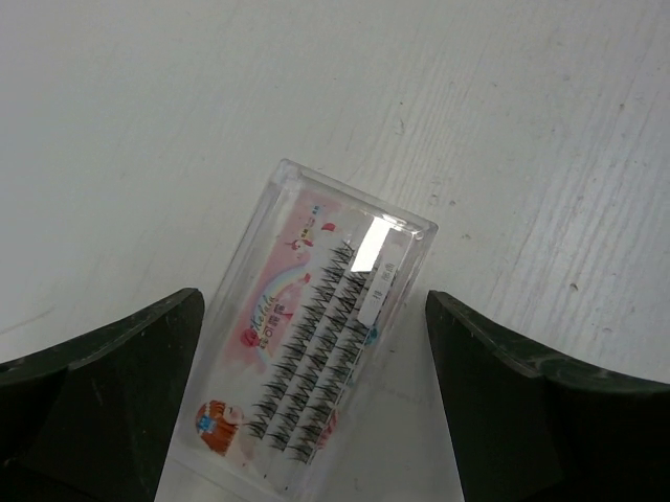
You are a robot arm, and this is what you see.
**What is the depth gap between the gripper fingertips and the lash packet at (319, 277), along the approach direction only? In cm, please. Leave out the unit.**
1.2

